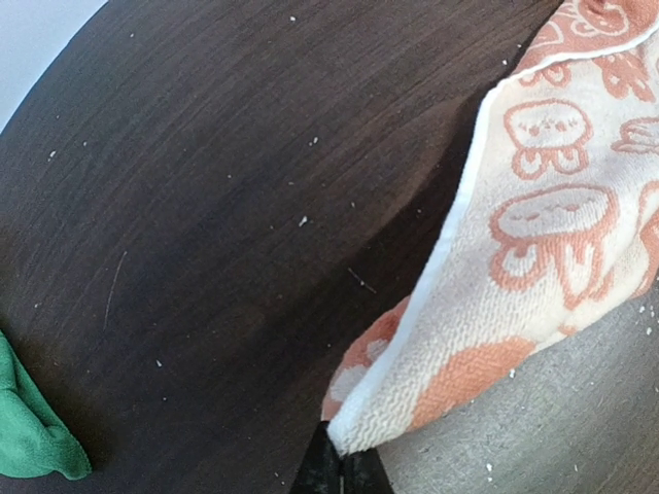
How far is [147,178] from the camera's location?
0.681 feet

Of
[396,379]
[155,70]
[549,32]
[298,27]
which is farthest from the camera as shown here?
[155,70]

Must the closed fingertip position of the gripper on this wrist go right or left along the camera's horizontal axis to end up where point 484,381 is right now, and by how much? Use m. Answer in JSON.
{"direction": "right", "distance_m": 0.039}

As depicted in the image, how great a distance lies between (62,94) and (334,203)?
336 mm

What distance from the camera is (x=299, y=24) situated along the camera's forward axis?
209 millimetres

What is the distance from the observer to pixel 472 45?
18.2 centimetres

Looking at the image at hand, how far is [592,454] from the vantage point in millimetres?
129

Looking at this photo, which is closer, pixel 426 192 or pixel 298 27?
pixel 426 192

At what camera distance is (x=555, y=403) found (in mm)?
140

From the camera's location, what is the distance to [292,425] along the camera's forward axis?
16.3cm

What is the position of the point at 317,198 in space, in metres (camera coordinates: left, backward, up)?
(0.011, -0.182, 0.032)

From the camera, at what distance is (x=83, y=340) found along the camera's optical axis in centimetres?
19.7

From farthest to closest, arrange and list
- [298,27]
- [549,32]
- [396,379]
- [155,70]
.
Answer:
[155,70]
[298,27]
[549,32]
[396,379]

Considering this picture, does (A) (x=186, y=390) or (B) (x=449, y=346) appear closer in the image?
(B) (x=449, y=346)

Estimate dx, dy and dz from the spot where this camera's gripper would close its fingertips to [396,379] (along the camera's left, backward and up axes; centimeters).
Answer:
(-1.4, 1.1, 2.3)

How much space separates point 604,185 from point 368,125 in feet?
0.414

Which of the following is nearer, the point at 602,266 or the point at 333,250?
the point at 602,266

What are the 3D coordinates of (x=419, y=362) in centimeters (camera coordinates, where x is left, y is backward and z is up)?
(-2.1, -8.4, -2.7)

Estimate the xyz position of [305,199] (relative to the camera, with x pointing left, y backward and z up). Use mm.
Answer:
(18, -183, 31)

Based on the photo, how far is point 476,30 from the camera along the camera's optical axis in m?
0.184

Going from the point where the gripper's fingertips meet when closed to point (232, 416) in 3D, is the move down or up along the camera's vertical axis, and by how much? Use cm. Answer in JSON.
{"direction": "down", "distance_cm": 3.3}

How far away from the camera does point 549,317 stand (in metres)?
0.089

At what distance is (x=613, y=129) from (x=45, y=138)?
463 mm

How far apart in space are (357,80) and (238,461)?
23.2cm

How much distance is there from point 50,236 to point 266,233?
20.6cm

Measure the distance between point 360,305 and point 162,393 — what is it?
0.131 metres

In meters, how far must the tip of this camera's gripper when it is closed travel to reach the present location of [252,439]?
0.097
